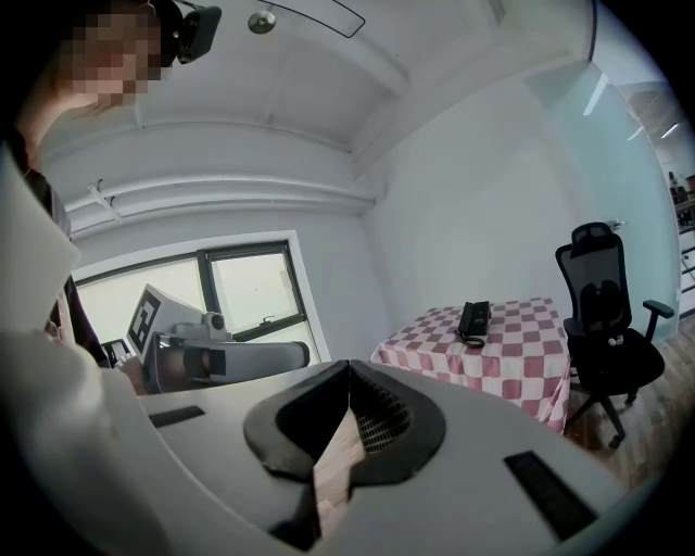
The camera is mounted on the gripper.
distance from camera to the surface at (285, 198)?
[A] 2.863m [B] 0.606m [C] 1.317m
[C] 1.317m
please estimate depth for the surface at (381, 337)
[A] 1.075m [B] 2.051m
[B] 2.051m
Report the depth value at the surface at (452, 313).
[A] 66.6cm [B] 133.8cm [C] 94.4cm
[C] 94.4cm
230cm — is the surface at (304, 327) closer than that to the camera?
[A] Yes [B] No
[A] Yes
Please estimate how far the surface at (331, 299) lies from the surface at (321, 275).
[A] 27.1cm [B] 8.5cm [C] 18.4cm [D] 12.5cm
[A] 27.1cm
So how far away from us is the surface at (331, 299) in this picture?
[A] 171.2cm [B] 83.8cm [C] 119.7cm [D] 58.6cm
[A] 171.2cm
